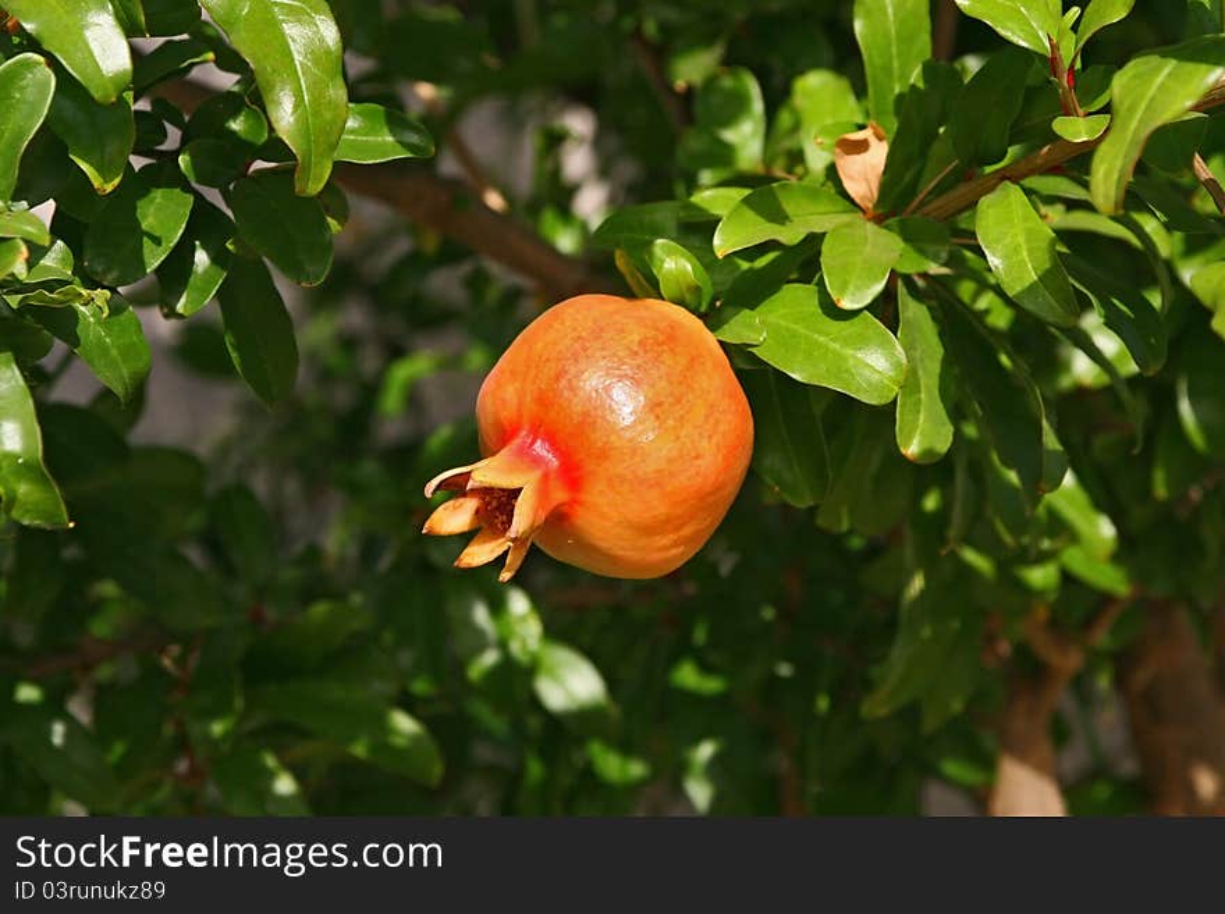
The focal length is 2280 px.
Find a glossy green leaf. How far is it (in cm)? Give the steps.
Pixel: (998, 395)
Opposite edges: (951, 302), (1041, 488)
Size in pixels = √((1041 − 951)² + (488 − 302)²) = 207 px
True size ≈ 5.9 cm
Depth = focal length × true size ÷ size in pixels = 2280 × 5.9 ÷ 207 = 65.0 cm
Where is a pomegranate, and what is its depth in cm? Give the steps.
Pixel: (603, 443)
Opposite edges: (455, 562), (725, 356)
Size in pixels = √((725 − 455)² + (562 − 356)²) = 340 px
True size ≈ 8.4 cm
Depth = focal length × true size ÷ size in pixels = 2280 × 8.4 ÷ 340 = 56.3 cm
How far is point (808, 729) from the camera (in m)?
0.949
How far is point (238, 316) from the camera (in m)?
0.646
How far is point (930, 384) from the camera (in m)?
0.611
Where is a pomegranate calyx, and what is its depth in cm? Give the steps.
Pixel: (493, 508)
Opposite edges: (430, 534), (546, 473)
Size in pixels = √((546 − 430)² + (534 − 473)²) = 131 px
True size ≈ 3.2 cm
Depth = focal length × true size ÷ size in pixels = 2280 × 3.2 ÷ 131 = 55.7 cm
